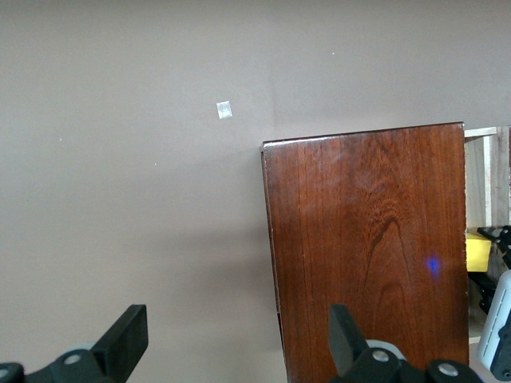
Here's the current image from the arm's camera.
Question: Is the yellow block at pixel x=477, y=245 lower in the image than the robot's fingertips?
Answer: nope

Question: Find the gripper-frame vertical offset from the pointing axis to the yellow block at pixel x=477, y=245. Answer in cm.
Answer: down 3.7 cm

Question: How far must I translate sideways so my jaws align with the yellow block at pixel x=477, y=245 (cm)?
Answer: right 33.4 cm

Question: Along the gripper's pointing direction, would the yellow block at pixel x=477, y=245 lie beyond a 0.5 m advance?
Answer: nope

